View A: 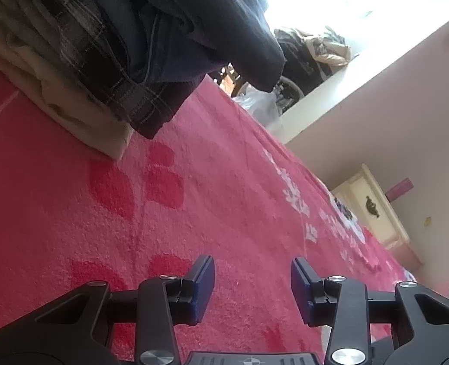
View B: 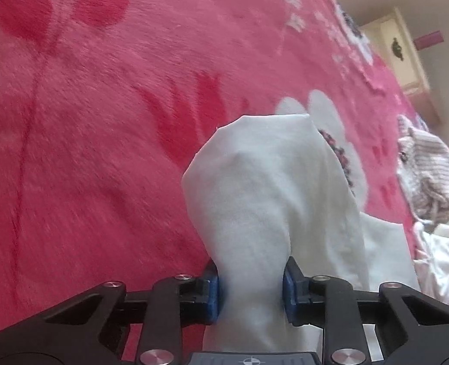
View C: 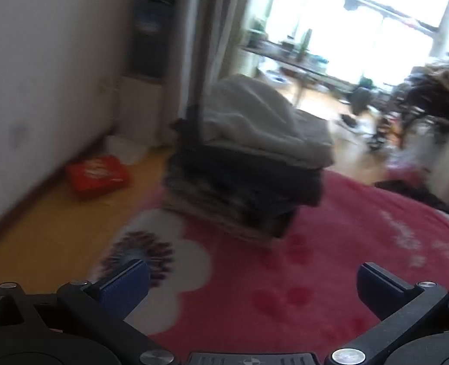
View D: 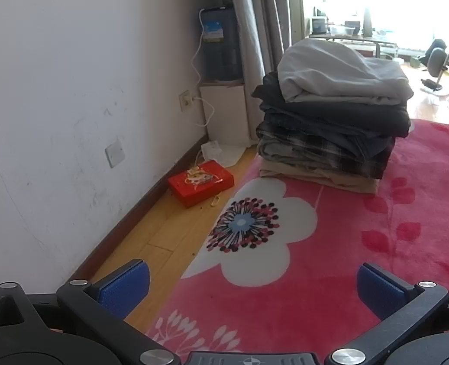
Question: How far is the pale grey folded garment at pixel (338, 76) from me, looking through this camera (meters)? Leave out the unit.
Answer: 0.522

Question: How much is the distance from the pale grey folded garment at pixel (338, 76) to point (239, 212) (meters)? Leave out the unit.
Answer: 0.293

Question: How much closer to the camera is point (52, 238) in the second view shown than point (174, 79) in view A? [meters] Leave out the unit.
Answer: 0.071

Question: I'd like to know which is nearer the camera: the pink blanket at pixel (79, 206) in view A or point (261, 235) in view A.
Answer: pink blanket at pixel (79, 206) in view A

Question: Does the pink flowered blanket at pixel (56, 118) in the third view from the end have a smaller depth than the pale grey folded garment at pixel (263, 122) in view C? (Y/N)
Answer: Y.

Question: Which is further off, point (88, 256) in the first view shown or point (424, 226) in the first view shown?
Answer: point (424, 226) in the first view shown

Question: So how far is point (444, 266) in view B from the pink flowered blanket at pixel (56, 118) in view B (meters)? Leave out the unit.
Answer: 0.726

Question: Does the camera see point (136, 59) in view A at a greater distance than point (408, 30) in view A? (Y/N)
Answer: N.

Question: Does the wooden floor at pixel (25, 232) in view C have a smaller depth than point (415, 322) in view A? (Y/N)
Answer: N.

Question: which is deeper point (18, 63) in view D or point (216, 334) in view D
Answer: point (18, 63) in view D

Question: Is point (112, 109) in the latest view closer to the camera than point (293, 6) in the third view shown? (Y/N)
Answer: Y.

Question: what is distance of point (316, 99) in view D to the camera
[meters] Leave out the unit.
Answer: 0.512

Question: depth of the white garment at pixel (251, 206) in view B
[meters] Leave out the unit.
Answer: 0.138

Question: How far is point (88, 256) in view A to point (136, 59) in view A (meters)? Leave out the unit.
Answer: 0.128

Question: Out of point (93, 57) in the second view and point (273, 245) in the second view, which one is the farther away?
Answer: point (93, 57) in the second view

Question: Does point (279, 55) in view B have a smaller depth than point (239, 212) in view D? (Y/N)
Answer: Y.

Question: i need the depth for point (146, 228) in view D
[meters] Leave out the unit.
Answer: 1.276

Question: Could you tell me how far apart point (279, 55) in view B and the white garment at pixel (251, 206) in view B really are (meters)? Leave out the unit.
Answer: 0.299

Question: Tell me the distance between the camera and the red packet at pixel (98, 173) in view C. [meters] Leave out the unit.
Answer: 1.271

